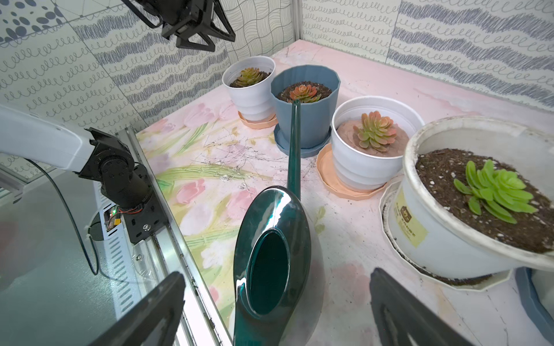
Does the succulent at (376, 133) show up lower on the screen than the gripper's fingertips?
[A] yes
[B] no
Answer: [B]
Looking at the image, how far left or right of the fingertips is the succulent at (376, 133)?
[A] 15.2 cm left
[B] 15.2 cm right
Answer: [B]
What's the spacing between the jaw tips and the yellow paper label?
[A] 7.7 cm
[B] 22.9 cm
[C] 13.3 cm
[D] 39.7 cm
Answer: [B]
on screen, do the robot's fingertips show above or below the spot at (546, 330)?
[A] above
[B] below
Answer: [A]
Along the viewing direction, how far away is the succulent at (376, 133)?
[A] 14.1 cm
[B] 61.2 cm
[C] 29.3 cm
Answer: [C]
